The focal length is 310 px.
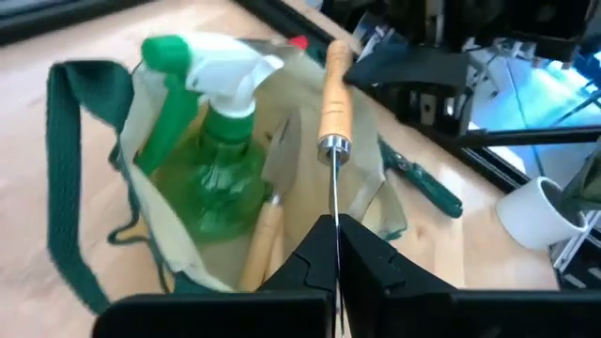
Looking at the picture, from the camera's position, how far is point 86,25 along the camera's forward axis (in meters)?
0.333

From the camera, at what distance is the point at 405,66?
180 millimetres

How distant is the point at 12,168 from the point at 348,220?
10.32 inches

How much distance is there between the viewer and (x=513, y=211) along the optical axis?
1.565 feet

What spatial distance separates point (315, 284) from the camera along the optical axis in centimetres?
6.0

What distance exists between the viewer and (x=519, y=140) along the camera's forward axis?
49.2cm

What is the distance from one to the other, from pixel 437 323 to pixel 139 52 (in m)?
0.402

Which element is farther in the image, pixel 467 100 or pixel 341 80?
pixel 467 100

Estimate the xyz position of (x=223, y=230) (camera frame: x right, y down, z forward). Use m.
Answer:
(-0.065, 0.048, 0.248)

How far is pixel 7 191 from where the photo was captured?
21.4 centimetres

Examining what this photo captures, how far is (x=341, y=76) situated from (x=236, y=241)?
0.167 m

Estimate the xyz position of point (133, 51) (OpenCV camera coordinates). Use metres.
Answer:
(-0.193, -0.138, 0.343)

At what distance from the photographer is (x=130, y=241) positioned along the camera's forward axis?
23.1cm

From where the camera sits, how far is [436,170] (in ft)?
1.610

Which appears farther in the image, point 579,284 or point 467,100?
point 579,284

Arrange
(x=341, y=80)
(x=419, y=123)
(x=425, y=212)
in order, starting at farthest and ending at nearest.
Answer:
(x=425, y=212), (x=419, y=123), (x=341, y=80)

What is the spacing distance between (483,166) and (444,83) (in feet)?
1.398

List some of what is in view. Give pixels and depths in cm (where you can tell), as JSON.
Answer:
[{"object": "green spray bottle", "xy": [202, 160]}, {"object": "wooden-handled trowel", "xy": [264, 234], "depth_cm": 23.6}]
